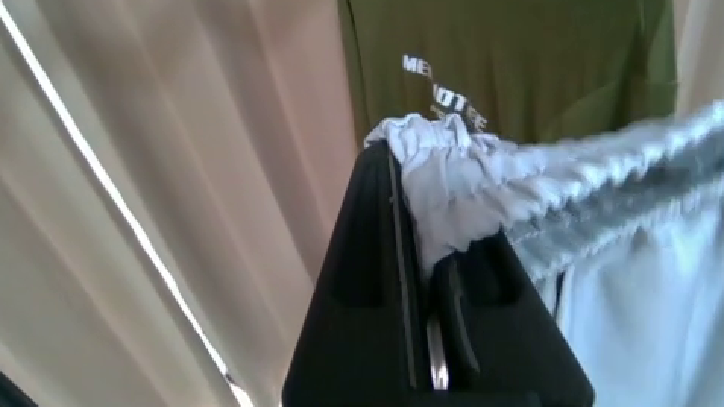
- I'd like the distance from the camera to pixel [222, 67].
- 0.640 m
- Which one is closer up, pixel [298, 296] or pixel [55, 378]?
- pixel [55, 378]
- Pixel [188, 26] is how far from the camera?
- 0.593 m
